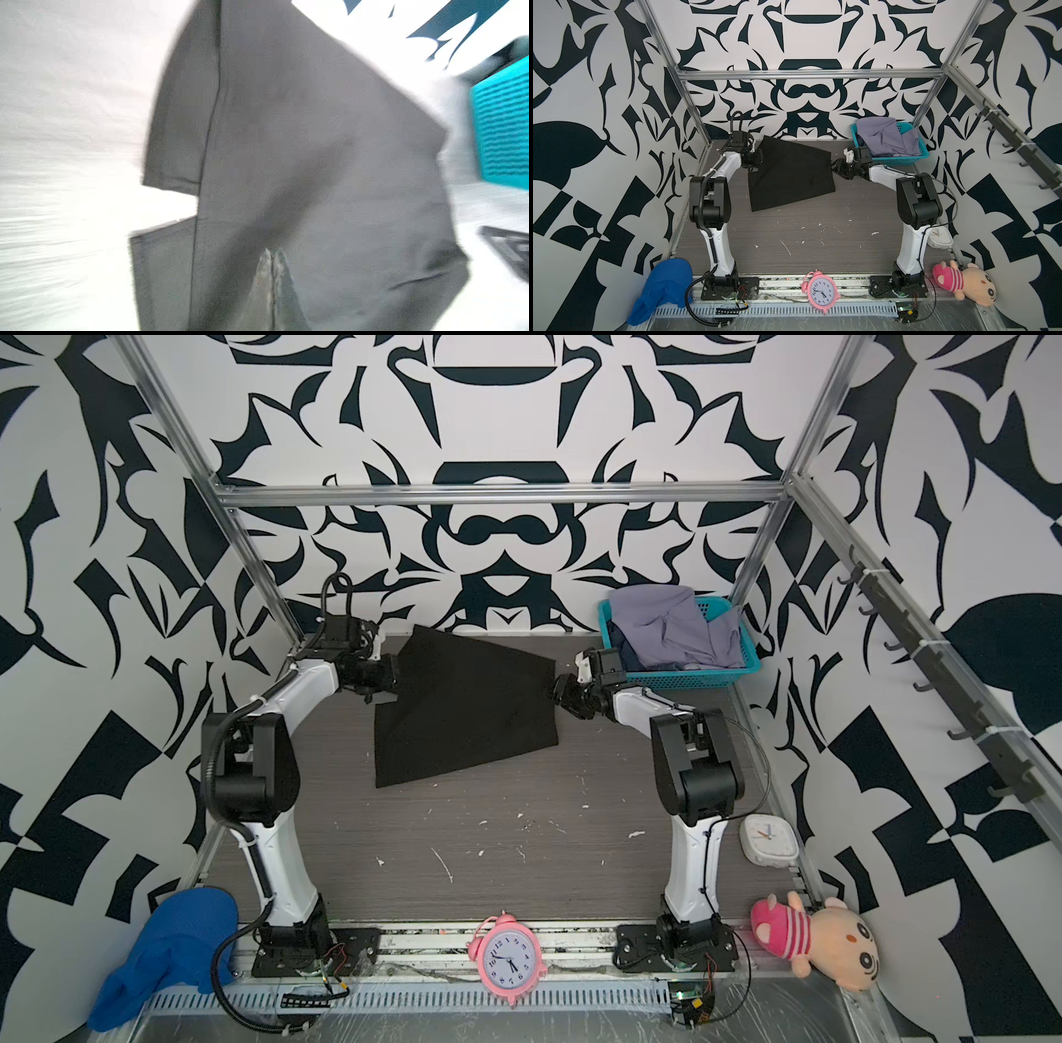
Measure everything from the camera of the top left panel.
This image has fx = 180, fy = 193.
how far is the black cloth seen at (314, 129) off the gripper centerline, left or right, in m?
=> 0.056 metres right
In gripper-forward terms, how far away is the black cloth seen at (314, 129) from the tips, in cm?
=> roughly 15.2 centimetres
